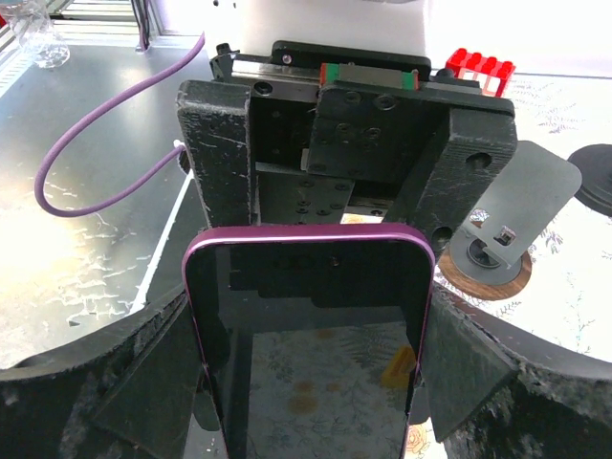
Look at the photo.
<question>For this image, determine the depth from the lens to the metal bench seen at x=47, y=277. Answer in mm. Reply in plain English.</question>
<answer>Maybe 423mm.</answer>
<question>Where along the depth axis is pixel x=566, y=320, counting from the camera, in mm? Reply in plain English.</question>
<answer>Approximately 376mm.</answer>
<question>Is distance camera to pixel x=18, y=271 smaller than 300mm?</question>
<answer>nope</answer>
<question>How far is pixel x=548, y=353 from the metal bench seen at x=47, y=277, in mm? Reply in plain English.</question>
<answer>That's roughly 465mm.</answer>
